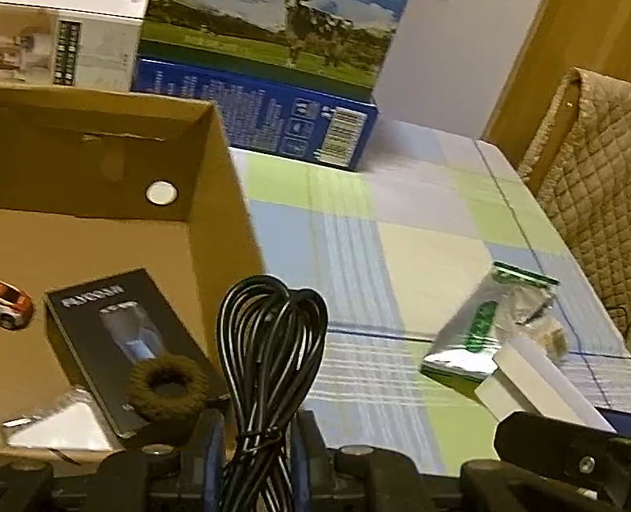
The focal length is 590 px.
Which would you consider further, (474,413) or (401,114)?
(401,114)

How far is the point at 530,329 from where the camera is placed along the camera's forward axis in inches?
21.38

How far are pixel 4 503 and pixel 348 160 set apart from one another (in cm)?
67.1

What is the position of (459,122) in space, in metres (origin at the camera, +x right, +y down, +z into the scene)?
(0.268, -0.245, 1.049)

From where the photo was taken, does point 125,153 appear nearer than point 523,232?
Yes

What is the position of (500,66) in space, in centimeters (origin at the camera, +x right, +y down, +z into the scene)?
(31.4, -31.8, 92.7)

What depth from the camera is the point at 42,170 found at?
18.59 inches

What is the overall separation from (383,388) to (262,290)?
325mm

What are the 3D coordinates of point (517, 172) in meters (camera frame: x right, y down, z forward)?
(0.351, -0.145, 0.977)

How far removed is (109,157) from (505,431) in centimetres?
40.7

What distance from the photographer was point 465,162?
0.87m

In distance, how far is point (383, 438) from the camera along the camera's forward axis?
0.43 meters

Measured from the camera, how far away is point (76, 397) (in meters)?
0.32

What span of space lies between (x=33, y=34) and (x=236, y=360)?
574 mm

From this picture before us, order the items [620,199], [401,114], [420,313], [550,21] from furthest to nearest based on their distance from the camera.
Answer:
[401,114] → [620,199] → [550,21] → [420,313]

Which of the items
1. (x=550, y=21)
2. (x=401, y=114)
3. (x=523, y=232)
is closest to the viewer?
(x=523, y=232)

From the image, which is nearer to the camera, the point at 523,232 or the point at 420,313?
the point at 420,313

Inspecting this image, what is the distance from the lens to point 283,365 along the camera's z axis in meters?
0.16

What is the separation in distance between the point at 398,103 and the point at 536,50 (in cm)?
53.2

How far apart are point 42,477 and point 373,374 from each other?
414 mm

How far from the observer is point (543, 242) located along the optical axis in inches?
29.78

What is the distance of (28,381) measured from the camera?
1.193 ft

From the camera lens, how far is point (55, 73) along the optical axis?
60.6 centimetres
